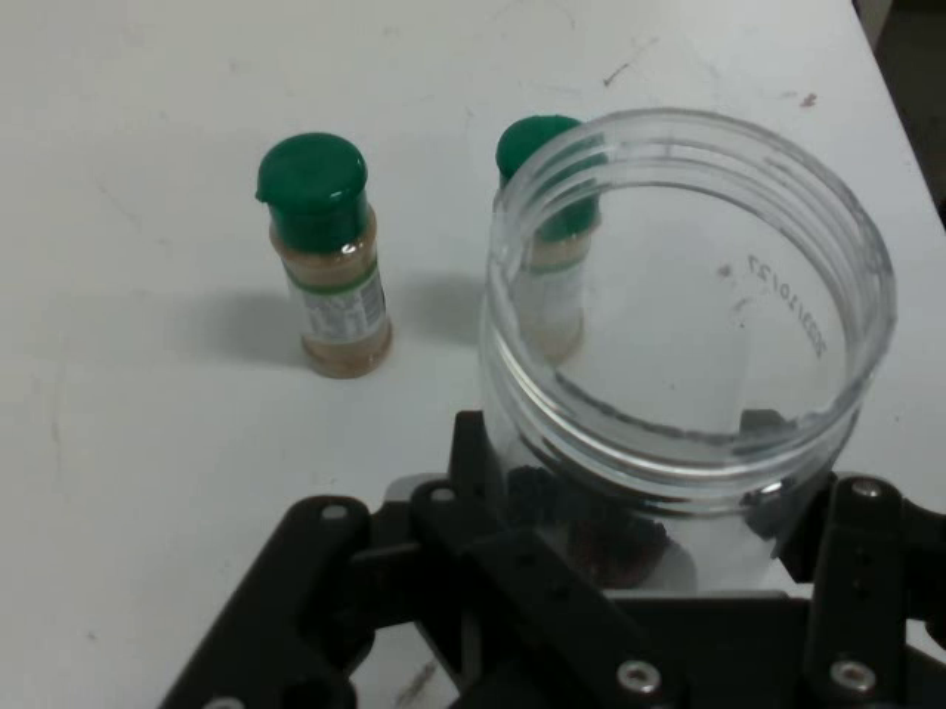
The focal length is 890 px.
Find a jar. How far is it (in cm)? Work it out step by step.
Pixel: (314, 176)
Edge pixels: (283, 263), (376, 246)
Size in pixels = √((376 − 283)² + (263 − 246)²) = 95 px
Physical size ≈ 3.4 cm
Distance from the camera = focal length × physical size / size in pixels = 890 × 3.4 / 95 = 31.9 cm
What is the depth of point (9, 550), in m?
0.33
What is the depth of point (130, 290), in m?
0.40
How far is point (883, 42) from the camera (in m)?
1.31
